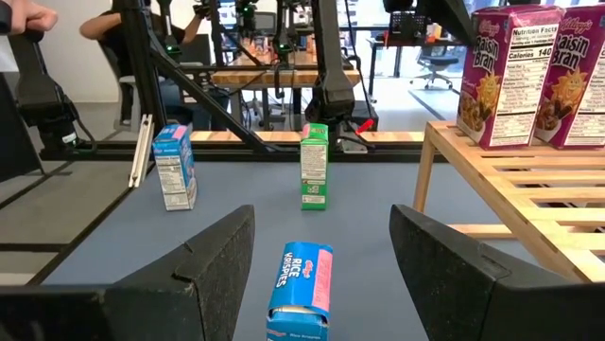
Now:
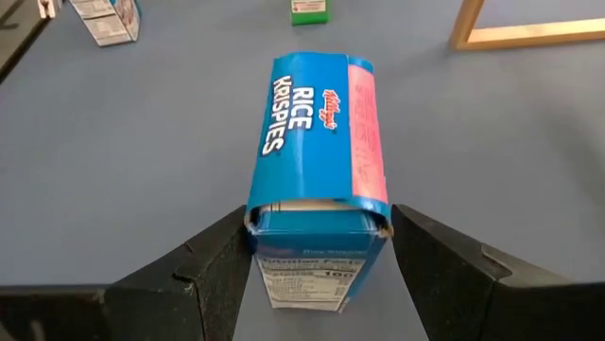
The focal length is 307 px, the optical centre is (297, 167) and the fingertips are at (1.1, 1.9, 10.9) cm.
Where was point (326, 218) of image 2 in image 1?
[301, 316]
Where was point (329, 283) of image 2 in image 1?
out of view
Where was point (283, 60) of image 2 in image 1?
[289, 244]
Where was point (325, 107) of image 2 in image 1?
[306, 268]
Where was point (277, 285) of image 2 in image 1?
out of view
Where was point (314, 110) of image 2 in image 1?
[300, 269]
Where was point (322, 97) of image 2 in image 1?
[305, 263]
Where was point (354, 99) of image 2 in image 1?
[319, 265]
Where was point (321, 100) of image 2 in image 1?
[304, 265]
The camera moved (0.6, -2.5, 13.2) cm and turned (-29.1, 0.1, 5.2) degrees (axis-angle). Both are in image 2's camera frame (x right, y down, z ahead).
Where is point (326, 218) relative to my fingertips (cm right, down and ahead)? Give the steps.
In image 1: (301, 316)
Lens distortion: small
With the camera's turn undone = (301, 316) rotated by (29.1, -0.1, -5.2) degrees = (305, 149)
Disparity in y = 149 - 218 = -69 px
Pixels from centre = 149 - 167 = -18 px
Depth = (focal length * move down - pixels from centre * move ahead) / disparity = (307 * (-2.5) - (-18) * 13.2) / (-69) = (-767.5 - (-237.6)) / (-69) = -529.9 / (-69) = 7.7 cm
Right of the camera = (x - centre x) * depth / focal length = (326 - 297) * 7.7 / 307 = 0.7 cm
Down from the camera = (y - centre y) * depth / focal length = (218 - 167) * 7.7 / 307 = 1.3 cm
Offset = (right, down, depth) - fingertips = (0.7, 1.3, 7.7) - (1.1, 1.9, 10.9) = (-0.4, -0.6, -3.2) cm
Between the fingers? maybe
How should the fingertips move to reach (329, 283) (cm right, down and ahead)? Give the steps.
In image 1: out of view, so can't triangulate
Estimated depth ~ 12.2 cm
Right of the camera = (x - centre x) * depth / focal length = (329 - 297) * 12.2 / 307 = 1.3 cm
Down from the camera = (y - centre y) * depth / focal length = (283 - 167) * 12.2 / 307 = 4.6 cm
Offset = (right, down, depth) - fingertips = (1.3, 4.6, 12.2) - (1.1, 1.9, 10.9) = (0.2, 2.7, 1.3) cm
Between the fingers? no
